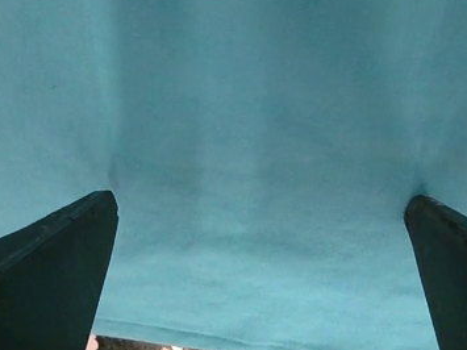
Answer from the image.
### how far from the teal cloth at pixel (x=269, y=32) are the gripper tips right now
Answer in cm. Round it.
~5 centimetres.

